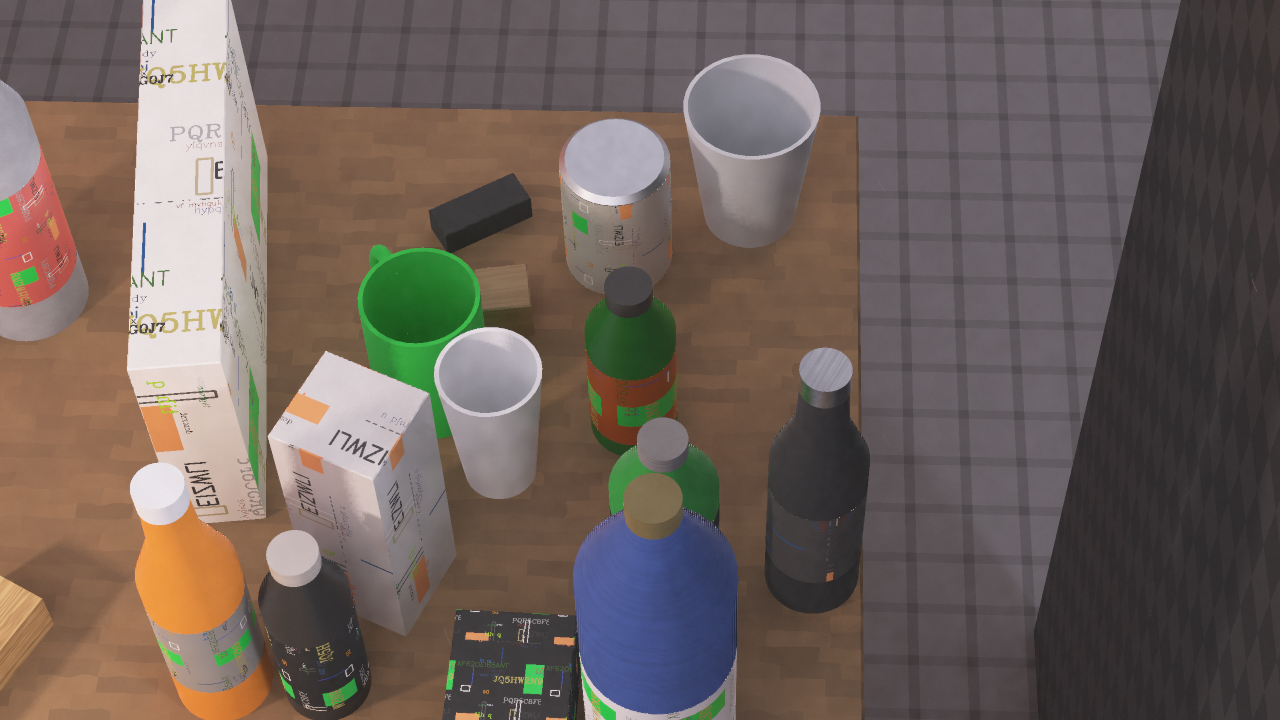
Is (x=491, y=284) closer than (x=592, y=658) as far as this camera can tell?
No

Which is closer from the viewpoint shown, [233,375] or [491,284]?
[233,375]

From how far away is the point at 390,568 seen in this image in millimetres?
1479

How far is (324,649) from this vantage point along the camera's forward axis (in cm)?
144.5

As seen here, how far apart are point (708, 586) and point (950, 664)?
118.9cm

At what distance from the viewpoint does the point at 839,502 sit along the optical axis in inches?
56.91

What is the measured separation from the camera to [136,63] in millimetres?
2890

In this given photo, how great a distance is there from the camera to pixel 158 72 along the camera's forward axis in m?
1.58

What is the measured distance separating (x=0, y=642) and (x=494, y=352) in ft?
1.16

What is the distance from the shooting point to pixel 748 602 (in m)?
1.56

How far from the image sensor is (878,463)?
100.62 inches

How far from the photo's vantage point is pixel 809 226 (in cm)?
172.8

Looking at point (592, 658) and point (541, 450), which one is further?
point (541, 450)

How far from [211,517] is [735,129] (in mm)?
449

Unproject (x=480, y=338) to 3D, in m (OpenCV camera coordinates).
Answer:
(-0.100, -0.014, 1.548)

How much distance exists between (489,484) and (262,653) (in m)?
0.19

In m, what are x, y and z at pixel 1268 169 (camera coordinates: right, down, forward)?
(0.355, -0.108, 1.389)
